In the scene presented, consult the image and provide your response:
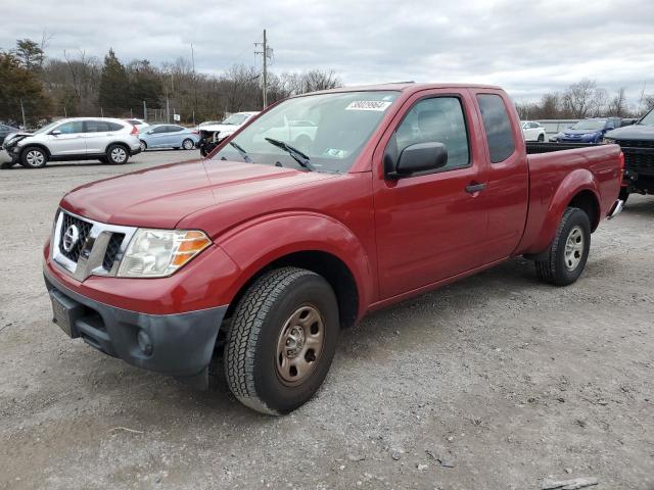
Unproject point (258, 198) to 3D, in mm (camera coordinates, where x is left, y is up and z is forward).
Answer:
(348, 235, 2682)

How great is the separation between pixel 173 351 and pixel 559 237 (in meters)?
3.66

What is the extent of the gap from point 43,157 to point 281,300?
1691cm

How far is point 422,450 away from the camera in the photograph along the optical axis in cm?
260

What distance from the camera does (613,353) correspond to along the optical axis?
3.65 m

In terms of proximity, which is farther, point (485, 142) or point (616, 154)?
point (616, 154)

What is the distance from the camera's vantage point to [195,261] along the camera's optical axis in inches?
94.7

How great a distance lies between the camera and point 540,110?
209 feet

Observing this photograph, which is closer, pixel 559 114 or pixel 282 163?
pixel 282 163

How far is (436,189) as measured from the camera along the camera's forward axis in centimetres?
350

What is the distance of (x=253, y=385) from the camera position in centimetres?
262

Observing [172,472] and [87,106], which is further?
[87,106]

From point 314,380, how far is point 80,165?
1735cm

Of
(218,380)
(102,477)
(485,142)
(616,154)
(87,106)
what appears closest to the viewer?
(102,477)

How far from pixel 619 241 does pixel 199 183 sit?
20.0ft

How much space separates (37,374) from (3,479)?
105 cm

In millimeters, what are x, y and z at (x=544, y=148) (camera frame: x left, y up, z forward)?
(-2471, 1099, 6043)

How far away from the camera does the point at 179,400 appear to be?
10.0 feet

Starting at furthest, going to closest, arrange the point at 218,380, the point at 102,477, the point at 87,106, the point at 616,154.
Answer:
the point at 87,106 > the point at 616,154 > the point at 218,380 > the point at 102,477

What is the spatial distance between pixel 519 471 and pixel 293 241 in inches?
60.0

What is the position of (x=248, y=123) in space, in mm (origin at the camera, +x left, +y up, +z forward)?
(637, 995, 4328)

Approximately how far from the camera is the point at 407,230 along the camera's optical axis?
3352mm

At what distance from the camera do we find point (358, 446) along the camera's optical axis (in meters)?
2.63
